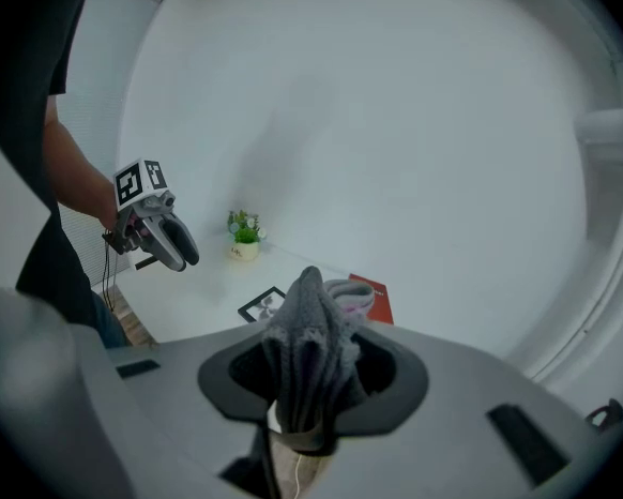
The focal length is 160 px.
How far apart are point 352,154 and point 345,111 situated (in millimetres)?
173

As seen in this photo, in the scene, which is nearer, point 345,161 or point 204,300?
point 204,300

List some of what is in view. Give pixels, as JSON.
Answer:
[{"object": "bunched grey cloth", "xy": [308, 326]}]

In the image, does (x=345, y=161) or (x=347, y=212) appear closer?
(x=345, y=161)

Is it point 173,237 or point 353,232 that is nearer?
point 173,237

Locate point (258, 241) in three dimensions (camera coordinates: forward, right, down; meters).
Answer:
(0.640, -0.216, -0.031)

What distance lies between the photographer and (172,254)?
21.0 centimetres

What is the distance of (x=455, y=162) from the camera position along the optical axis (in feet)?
1.398

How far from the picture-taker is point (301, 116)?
0.530 meters

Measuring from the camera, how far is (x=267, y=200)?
71.6 centimetres

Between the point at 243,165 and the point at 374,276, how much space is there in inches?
31.64

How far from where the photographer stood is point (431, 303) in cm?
65.5

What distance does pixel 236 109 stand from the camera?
23.01 inches

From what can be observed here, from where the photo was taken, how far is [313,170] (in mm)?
607

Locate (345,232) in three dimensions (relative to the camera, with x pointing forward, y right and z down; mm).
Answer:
(665, 142, -69)

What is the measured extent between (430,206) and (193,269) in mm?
910

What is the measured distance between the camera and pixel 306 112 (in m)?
0.520

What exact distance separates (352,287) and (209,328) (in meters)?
0.406
